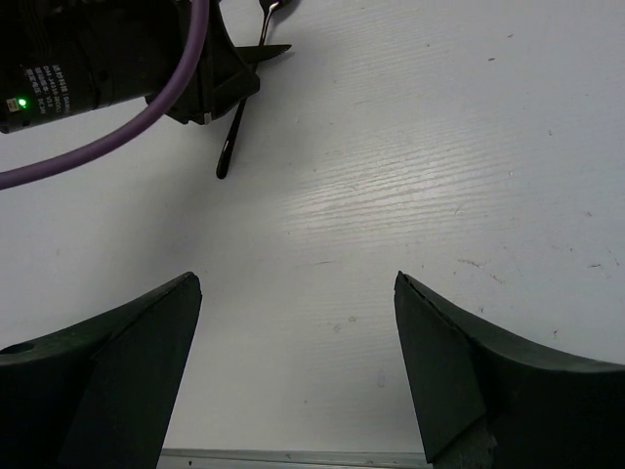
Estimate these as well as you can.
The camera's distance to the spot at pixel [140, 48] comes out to 9.1 inches.
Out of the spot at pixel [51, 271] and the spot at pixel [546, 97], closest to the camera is the spot at pixel [546, 97].
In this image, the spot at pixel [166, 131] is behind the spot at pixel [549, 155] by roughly 4.0 inches.
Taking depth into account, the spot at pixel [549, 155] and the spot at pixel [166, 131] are 13.4 inches apart.
